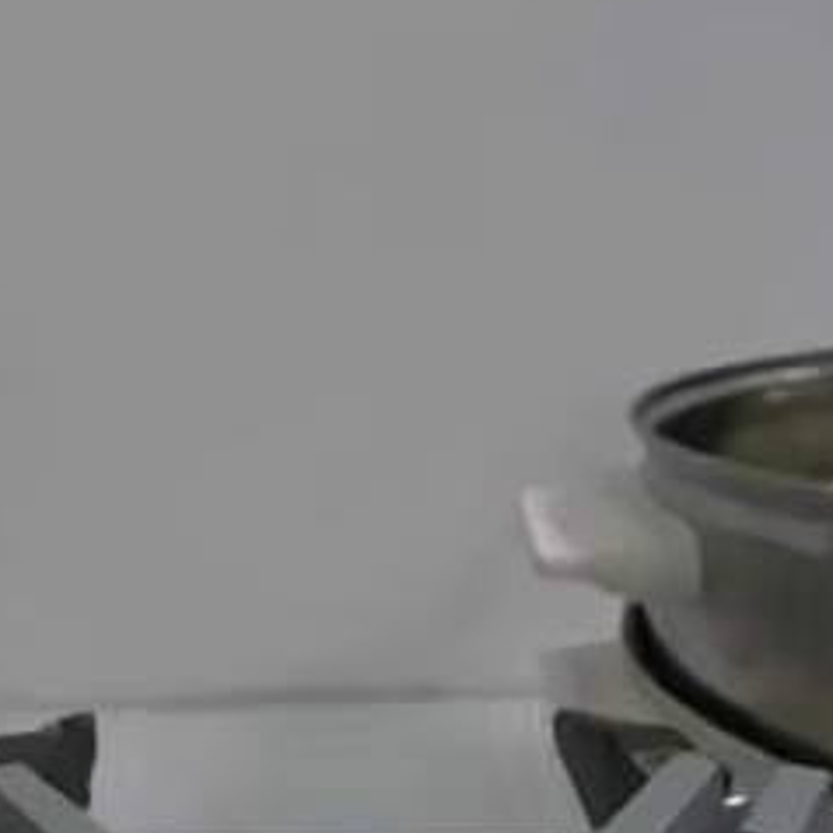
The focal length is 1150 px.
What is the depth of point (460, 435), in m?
0.660
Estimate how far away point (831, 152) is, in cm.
60.9
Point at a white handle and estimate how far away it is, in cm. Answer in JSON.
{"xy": [614, 544], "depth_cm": 32.4}
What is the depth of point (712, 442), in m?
0.415
